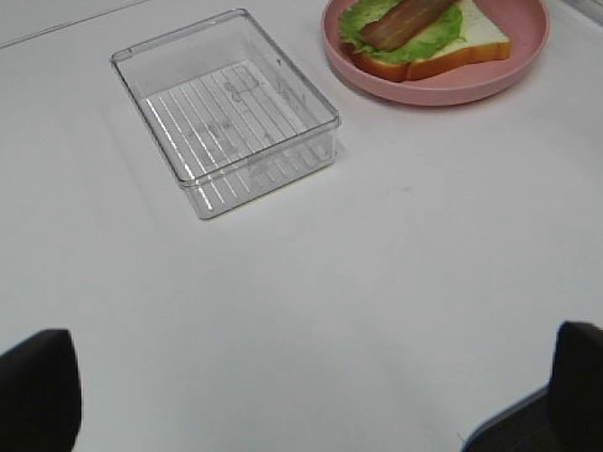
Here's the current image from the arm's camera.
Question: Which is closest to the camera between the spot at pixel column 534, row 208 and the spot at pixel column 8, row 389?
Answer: the spot at pixel column 8, row 389

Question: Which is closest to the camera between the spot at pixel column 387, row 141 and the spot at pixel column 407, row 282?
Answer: the spot at pixel column 407, row 282

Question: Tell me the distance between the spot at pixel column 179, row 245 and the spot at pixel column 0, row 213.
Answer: 6.2 inches

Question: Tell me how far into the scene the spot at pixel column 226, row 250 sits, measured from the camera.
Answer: 17.8 inches

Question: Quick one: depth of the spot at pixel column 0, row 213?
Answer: 19.6 inches

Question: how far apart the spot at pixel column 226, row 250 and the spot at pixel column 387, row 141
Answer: 6.6 inches

